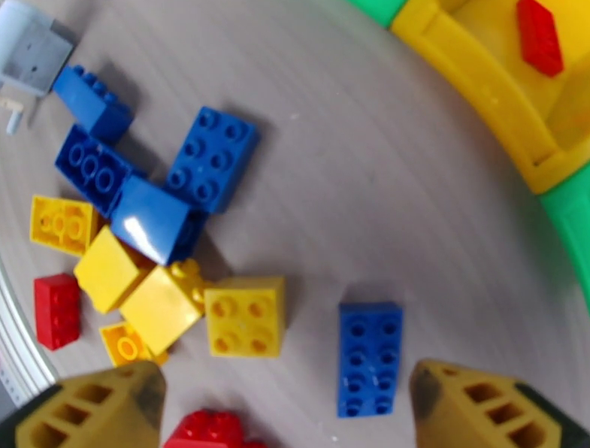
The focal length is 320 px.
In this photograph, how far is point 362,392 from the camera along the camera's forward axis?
0.144 m

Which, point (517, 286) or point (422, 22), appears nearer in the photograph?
point (422, 22)

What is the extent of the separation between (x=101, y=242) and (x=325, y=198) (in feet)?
0.402

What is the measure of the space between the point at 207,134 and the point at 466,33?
0.142 meters

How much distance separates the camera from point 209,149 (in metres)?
0.150

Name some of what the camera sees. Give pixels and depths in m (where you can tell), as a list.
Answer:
- red brick (540, 34)
- blue brick (368, 358): 0.146 m

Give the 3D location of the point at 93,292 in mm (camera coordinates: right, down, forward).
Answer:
(-110, 37, 142)

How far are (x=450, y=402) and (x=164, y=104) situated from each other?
200mm

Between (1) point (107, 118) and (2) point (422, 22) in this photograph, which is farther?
(1) point (107, 118)

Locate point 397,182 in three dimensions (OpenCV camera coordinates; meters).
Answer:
(0.055, -0.023, 0.163)

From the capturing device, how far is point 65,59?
0.559ft

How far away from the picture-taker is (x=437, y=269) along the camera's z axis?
0.532 ft

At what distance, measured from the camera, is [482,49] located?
11.2 centimetres

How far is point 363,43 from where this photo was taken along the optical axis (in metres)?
0.163

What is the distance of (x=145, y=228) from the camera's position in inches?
5.52

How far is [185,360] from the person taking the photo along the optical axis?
17.1 cm

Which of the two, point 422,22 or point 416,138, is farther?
point 416,138

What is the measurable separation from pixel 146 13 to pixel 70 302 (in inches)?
8.39
